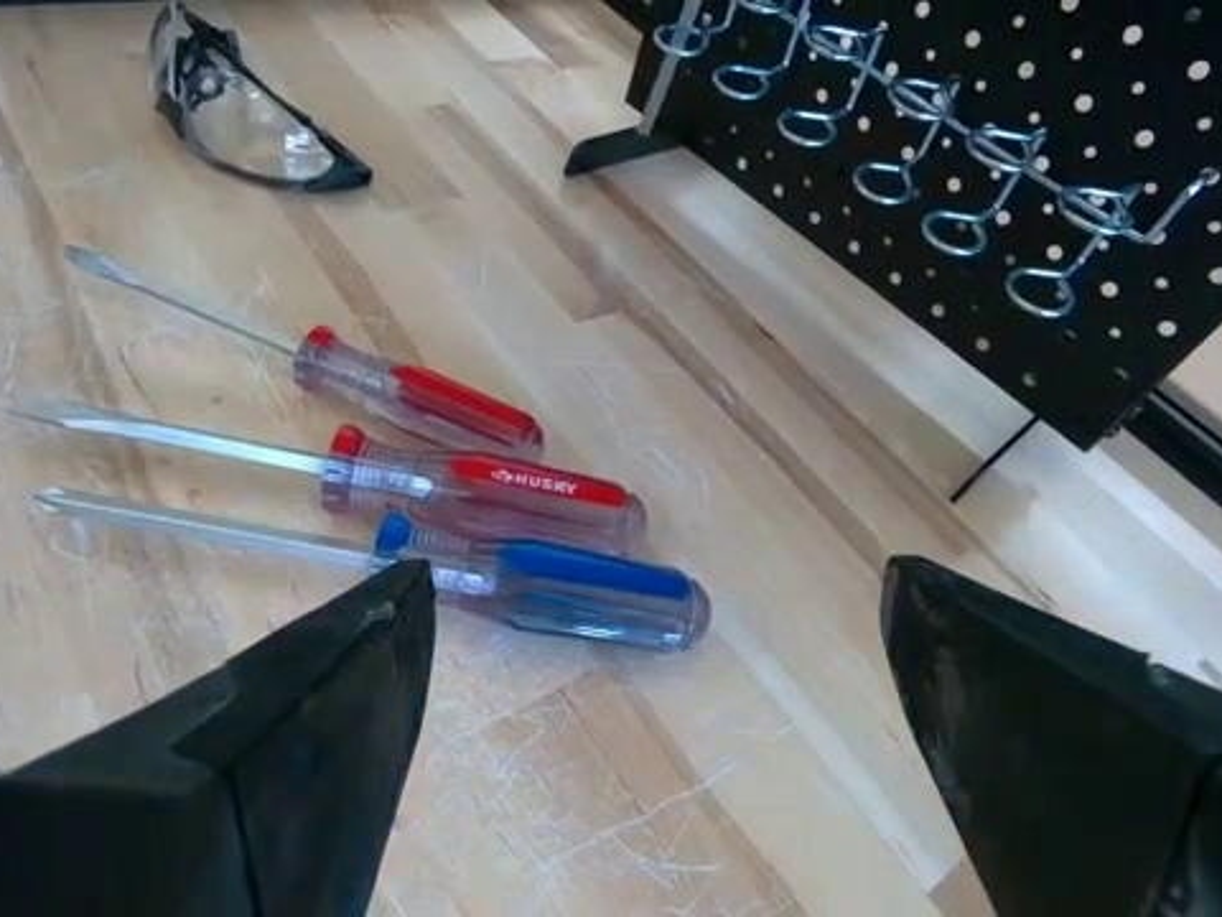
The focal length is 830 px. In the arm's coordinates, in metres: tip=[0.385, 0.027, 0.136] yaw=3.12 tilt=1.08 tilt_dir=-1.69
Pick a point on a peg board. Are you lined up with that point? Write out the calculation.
Peg board: pixel (1172, 87)
Spot straight below the gripper: (532, 880)
Offset right in the image ≈ 0.199 m
Offset up in the image ≈ 0.229 m
Image right, in the arm's axes = (cos(yaw), sin(yaw)) = (cos(3.12), sin(3.12)) = (-1.000, 0.022)
Image up, in the arm's axes = (-sin(yaw), cos(yaw)) = (-0.022, -1.000)
Move = offset right × image right + offset up × image up = 0.199 × (-1.000, 0.022) + 0.229 × (-0.022, -1.000) = (-0.204, -0.225) m
New position = tip + move = (0.385, 0.027) + (-0.204, -0.225) = (0.181, -0.198) m
Distance to move = √((-0.204)² + (-0.225)²) = 0.304 m
Lined up (within 0.02 m)? 0.304 ≥ 0.02, so no
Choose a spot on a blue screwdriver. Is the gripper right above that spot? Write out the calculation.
Blue screwdriver: pixel (551, 587)
Spot straight below the gripper: (532, 880)
Offset right in the image ≈ -0.001 m
Offset up in the image ≈ 0.076 m
Image right, in the arm's axes = (cos(yaw), sin(yaw)) = (cos(3.12), sin(3.12)) = (-1.000, 0.022)
Image up, in the arm's axes = (-sin(yaw), cos(yaw)) = (-0.022, -1.000)
Move = offset right × image right + offset up × image up = -0.001 × (-1.000, 0.022) + 0.076 × (-0.022, -1.000) = (-0.001, -0.076) m
New position = tip + move = (0.385, 0.027) + (-0.001, -0.076) = (0.384, -0.049) m
Distance to move = √((-0.001)² + (-0.076)²) = 0.076 m
Lined up (within 0.02 m)? 0.076 ≥ 0.02, so no
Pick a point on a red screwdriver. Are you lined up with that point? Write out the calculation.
Red screwdriver: pixel (421, 398)
Spot straight below the gripper: (532, 880)
Offset right in the image ≈ -0.049 m
Offset up in the image ≈ 0.151 m
Image right, in the arm's axes = (cos(yaw), sin(yaw)) = (cos(3.12), sin(3.12)) = (-1.000, 0.022)
Image up, in the arm's axes = (-sin(yaw), cos(yaw)) = (-0.022, -1.000)
Move = offset right × image right + offset up × image up = -0.049 × (-1.000, 0.022) + 0.151 × (-0.022, -1.000) = (0.046, -0.152) m
New position = tip + move = (0.385, 0.027) + (0.046, -0.152) = (0.431, -0.125) m
Distance to move = √(0.046² + (-0.152)²) = 0.159 m
Lined up (within 0.02 m)? 0.159 ≥ 0.02, so no
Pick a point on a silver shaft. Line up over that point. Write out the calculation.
Silver shaft: pixel (92, 263)
Spot straight below the gripper: (532, 880)
Offset right in the image ≈ -0.188 m
Offset up in the image ≈ 0.213 m
Image right, in the arm's axes = (cos(yaw), sin(yaw)) = (cos(3.12), sin(3.12)) = (-1.000, 0.022)
Image up, in the arm's axes = (-sin(yaw), cos(yaw)) = (-0.022, -1.000)
Move = offset right × image right + offset up × image up = -0.188 × (-1.000, 0.022) + 0.213 × (-0.022, -1.000) = (0.183, -0.217) m
New position = tip + move = (0.385, 0.027) + (0.183, -0.217) = (0.568, -0.190) m
Distance to move = √(0.183² + (-0.217)²) = 0.284 m
Lined up already (within 0.02 m)? 0.284 ≥ 0.02, so no
